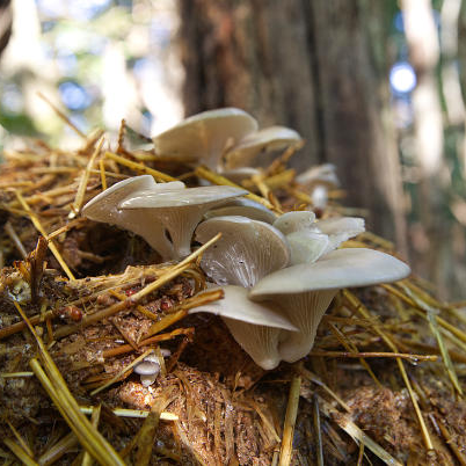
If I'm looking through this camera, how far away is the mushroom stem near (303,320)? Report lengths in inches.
7.2 in
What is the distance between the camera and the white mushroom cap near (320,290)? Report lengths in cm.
16.1 cm
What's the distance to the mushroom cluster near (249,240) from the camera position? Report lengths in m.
0.188 m
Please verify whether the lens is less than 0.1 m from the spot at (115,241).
nope
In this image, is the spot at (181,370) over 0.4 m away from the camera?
nope
